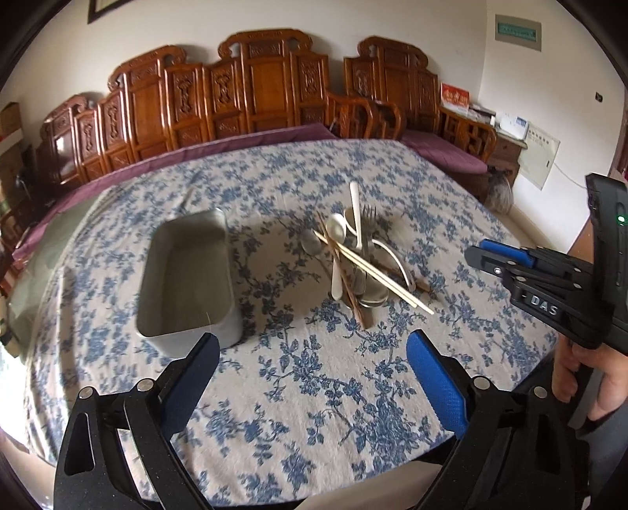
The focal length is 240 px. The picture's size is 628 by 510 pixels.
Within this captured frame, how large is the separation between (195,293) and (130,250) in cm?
20.7

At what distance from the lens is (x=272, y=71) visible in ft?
3.263

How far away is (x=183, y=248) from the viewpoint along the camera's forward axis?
1.184 feet

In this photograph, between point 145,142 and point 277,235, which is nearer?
point 277,235

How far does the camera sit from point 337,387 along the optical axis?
0.228 metres

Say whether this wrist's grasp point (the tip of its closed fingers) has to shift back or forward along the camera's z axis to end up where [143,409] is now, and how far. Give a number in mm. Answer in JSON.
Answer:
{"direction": "back", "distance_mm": 77}

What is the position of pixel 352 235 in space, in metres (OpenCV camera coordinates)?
(0.063, -0.051, 0.388)

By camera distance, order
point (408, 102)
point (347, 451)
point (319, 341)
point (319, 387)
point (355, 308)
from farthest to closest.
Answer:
point (408, 102) > point (355, 308) > point (319, 341) > point (319, 387) > point (347, 451)

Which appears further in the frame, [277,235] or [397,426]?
[277,235]

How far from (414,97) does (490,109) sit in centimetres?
78.3

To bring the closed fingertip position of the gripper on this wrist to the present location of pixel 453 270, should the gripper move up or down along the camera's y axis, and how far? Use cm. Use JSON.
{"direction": "up", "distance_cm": 3.0}

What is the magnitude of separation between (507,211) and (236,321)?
203.4 centimetres

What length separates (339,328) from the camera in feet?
0.908

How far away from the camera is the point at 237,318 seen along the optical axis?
0.244m

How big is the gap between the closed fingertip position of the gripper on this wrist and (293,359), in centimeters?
13.8

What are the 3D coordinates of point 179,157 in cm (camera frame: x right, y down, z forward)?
(-66.5, -54.1, 97.4)

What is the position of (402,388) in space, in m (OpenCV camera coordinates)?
(0.096, 0.131, 0.224)

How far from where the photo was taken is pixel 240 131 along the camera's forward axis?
1.150 m

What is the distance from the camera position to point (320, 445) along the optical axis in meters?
0.185

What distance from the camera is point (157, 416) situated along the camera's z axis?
58mm

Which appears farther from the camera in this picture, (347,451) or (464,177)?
(464,177)

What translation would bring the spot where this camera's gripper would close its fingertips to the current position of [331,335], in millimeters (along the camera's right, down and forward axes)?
(21, 44, 140)

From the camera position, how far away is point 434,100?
123.5 centimetres

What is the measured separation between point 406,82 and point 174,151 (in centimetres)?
148.5

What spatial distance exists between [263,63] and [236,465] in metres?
1.539

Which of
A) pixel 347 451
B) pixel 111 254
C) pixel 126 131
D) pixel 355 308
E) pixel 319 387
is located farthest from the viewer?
pixel 126 131

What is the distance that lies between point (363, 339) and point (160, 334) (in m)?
0.254
